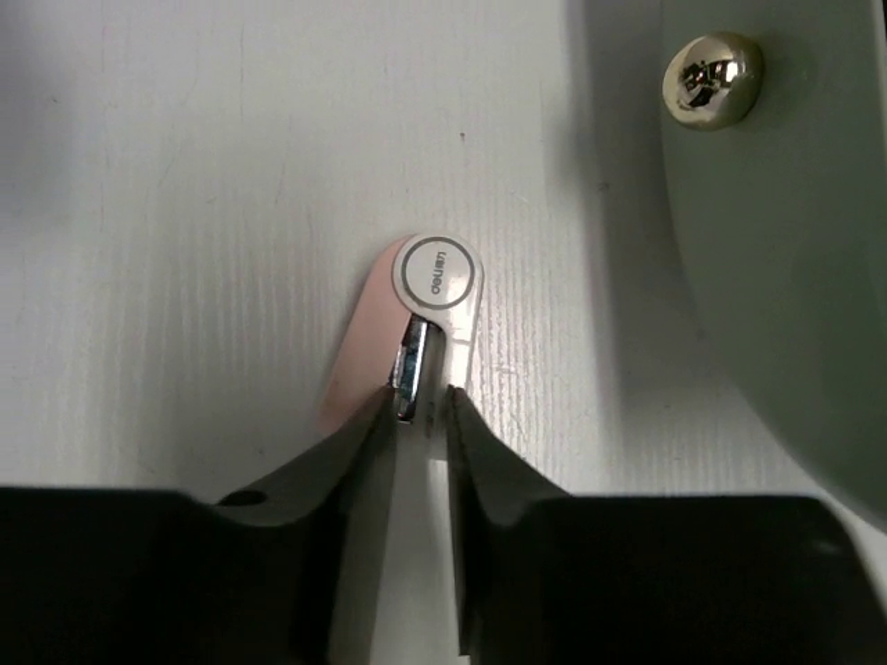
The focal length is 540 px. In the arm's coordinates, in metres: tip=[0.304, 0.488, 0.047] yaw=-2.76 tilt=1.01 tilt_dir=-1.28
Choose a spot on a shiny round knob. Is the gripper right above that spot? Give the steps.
Shiny round knob: at (713, 79)
Where the gripper would land: (414, 401)
Gap right in the picture ≈ 0.064 m
Gap up in the picture ≈ 0.077 m
Picture right, in the arm's axes = (cos(yaw), sin(yaw)) = (cos(-2.76), sin(-2.76)) = (-0.928, -0.372)
Picture up, in the arm's axes = (-sin(yaw), cos(yaw)) = (0.372, -0.928)
Move = gap right × picture right + gap up × picture up = 0.064 × (-0.928, -0.372) + 0.077 × (0.372, -0.928) = (-0.031, -0.095) m
Goal = tip + move = (0.304, 0.488) + (-0.031, -0.095) = (0.273, 0.393) m
Distance to move = √((-0.031)² + (-0.095)²) = 0.100 m
Lined up (within 0.02 m)? 0.100 ≥ 0.02, so no
